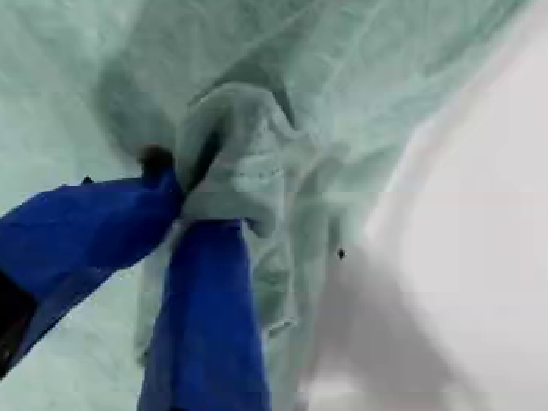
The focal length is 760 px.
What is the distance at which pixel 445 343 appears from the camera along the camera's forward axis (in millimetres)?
242

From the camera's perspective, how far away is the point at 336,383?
0.256 metres

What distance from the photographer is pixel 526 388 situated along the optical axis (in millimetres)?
240

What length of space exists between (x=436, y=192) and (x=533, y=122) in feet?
0.101

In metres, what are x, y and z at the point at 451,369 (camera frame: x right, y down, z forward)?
(0.054, 0.051, 0.244)

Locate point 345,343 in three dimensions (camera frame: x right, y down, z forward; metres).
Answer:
(0.023, 0.044, 0.250)

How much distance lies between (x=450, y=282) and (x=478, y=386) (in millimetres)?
35

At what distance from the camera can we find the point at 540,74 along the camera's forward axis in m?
0.212

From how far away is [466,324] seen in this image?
0.781ft

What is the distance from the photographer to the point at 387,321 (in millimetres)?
244

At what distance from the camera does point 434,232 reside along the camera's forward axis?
0.761ft

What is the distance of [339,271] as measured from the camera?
0.240m

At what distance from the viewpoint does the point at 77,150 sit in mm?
234

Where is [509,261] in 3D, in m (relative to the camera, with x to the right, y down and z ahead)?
(0.066, 0.016, 0.229)
